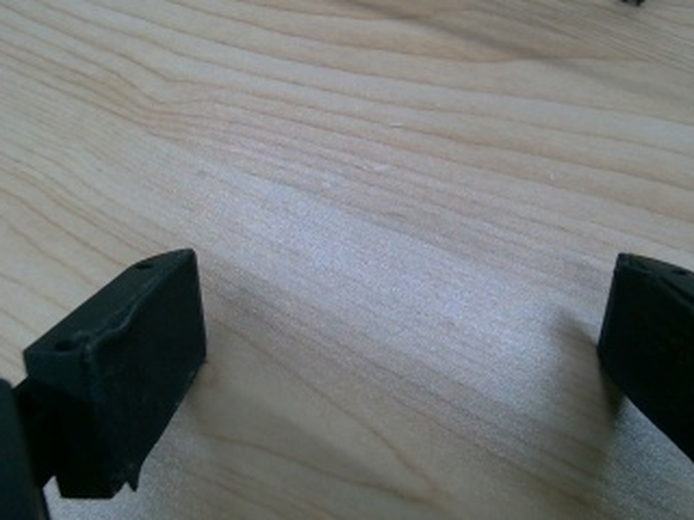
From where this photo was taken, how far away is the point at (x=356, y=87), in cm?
13.3 cm
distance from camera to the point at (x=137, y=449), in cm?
6.9 cm
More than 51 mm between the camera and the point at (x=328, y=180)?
Yes
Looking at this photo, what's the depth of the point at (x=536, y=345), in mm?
99 mm
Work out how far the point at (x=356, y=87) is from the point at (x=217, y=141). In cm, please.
4.1 cm
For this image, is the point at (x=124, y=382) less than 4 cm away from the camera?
No
